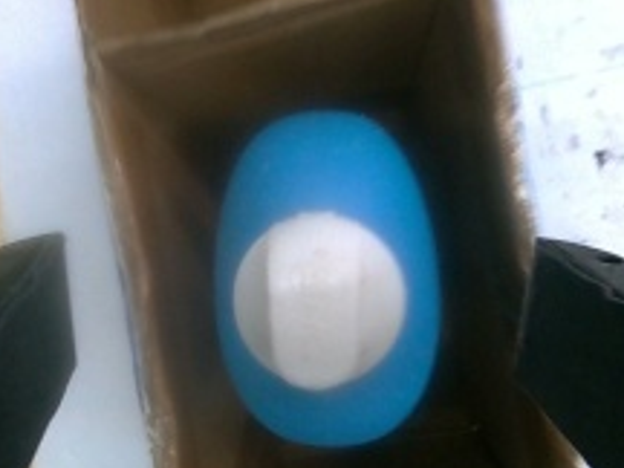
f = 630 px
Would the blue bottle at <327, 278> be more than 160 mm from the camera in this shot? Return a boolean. False
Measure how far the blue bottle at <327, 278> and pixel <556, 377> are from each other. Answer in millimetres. 39 mm
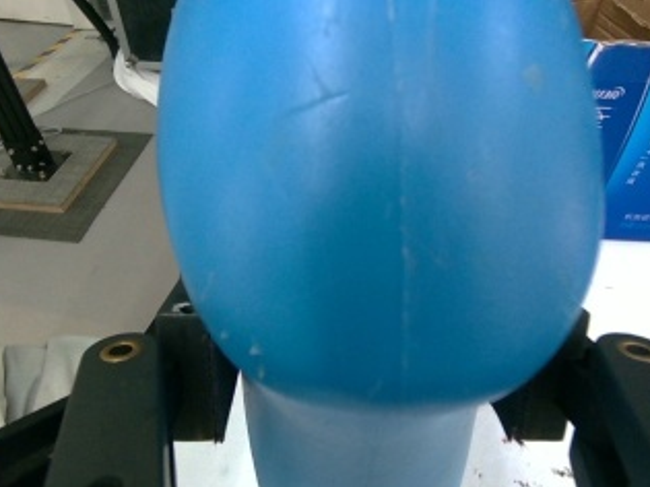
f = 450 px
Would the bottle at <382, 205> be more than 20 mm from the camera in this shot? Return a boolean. True
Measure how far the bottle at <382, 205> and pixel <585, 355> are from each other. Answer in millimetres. 50 mm
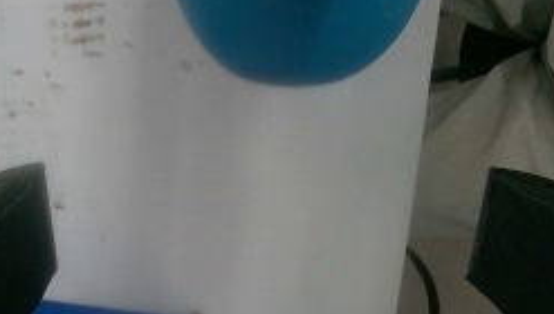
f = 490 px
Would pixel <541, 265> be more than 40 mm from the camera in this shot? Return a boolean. True
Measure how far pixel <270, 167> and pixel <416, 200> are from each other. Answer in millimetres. 208 mm
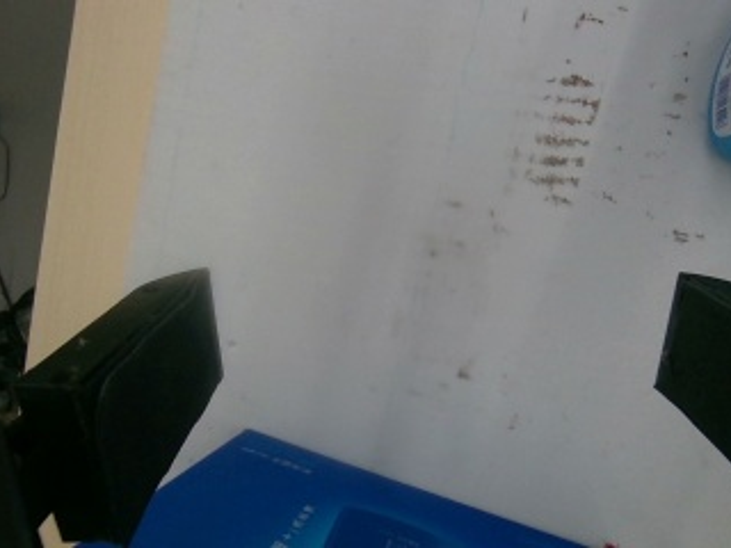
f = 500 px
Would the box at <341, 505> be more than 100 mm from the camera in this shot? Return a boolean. True
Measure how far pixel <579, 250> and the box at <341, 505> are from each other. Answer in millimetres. 196 mm
